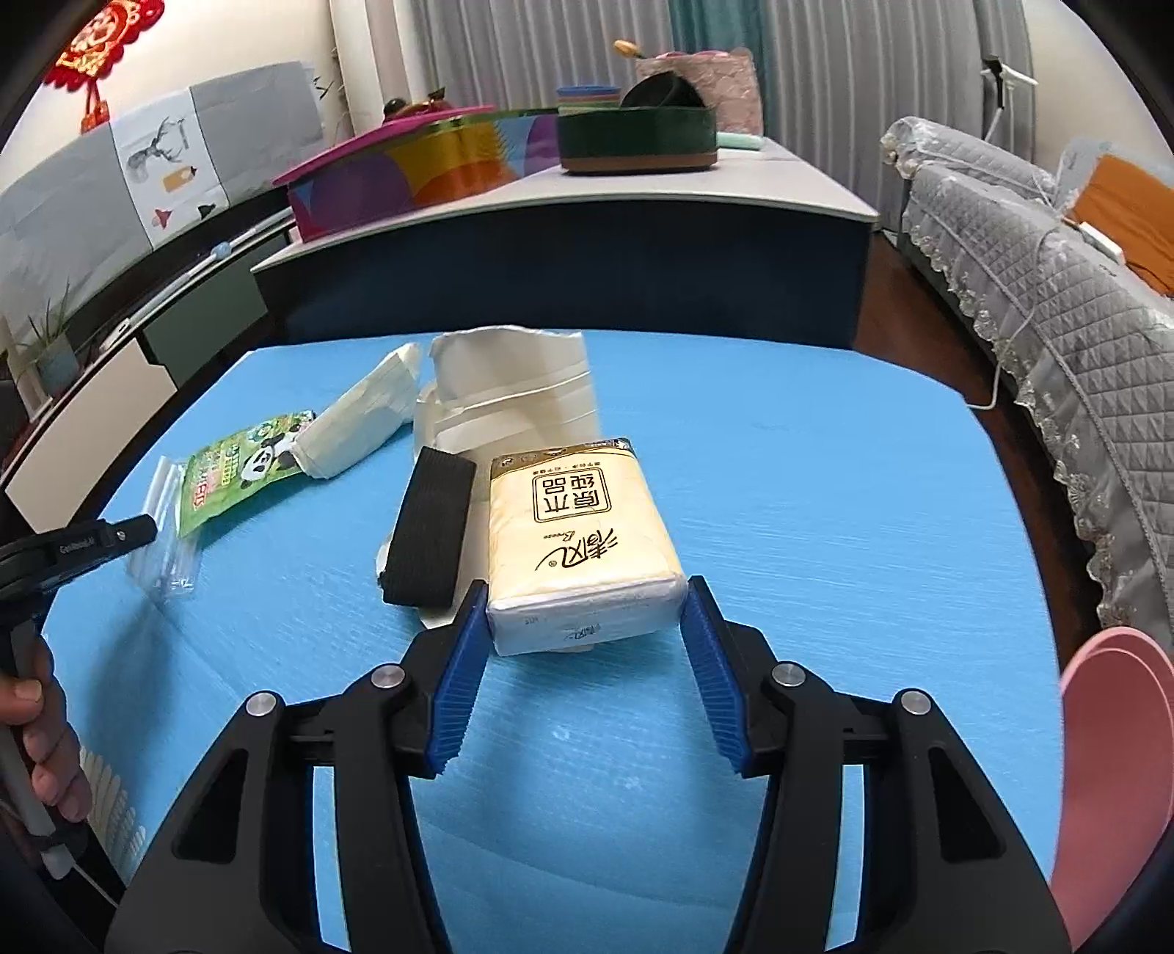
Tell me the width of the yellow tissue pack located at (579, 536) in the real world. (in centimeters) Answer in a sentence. The true width of the yellow tissue pack located at (579, 536) is 5.0 cm.
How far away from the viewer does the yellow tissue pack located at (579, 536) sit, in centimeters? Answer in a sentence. The estimated depth of the yellow tissue pack located at (579, 536) from the camera is 12.2 cm.
